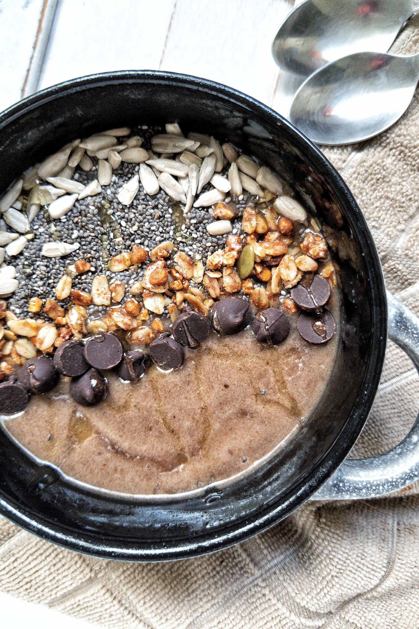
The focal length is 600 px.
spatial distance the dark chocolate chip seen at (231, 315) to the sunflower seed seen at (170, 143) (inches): 1.9
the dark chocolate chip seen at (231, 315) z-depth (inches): 5.8
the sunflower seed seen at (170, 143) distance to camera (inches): 6.1
